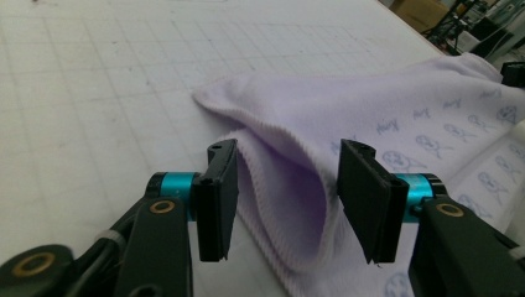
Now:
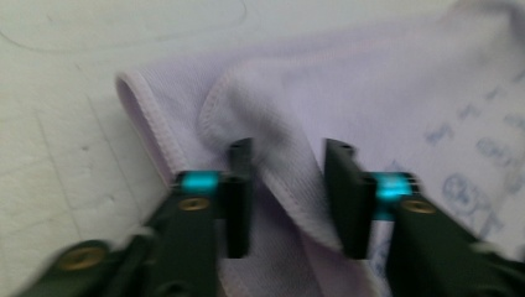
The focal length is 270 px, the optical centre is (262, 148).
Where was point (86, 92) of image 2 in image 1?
[114, 16]
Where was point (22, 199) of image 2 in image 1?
[75, 57]
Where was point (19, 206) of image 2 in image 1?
[73, 60]
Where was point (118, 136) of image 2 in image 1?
[135, 42]
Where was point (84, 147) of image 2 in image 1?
[113, 42]
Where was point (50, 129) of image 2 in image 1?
[91, 29]
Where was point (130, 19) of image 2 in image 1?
out of view
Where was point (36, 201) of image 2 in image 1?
[83, 60]
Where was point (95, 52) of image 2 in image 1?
out of view
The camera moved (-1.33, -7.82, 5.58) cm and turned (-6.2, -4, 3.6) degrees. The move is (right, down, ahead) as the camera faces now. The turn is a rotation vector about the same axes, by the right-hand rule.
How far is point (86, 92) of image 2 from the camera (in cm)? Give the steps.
In image 1: (114, 16)
Lens distortion: small
Without the rotation = (114, 16) rotated by (6.2, 4, -3.6) degrees = (121, -7)
Parallax in y = -7 - 92 = -99 px
Pixels from centre = -7 - 148 = -155 px
Depth = (focal length * move down - pixels from centre * move ahead) / parallax = (270 * (-7.82) - (-155) * 5.58) / (-99) = (-2111.4 - (-864.9)) / (-99) = -1246.5 / (-99) = 12.6 cm
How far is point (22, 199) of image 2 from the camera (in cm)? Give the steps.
In image 1: (75, 57)
Lens distortion: small
Without the rotation = (75, 57) rotated by (6.2, 4, -3.6) degrees = (89, 40)
Parallax in y = 40 - 199 = -159 px
Pixels from centre = 40 - 148 = -108 px
Depth = (focal length * move down - pixels from centre * move ahead) / parallax = (270 * (-7.82) - (-108) * 5.58) / (-159) = (-2111.4 - (-602.64)) / (-159) = -1508.76 / (-159) = 9.5 cm
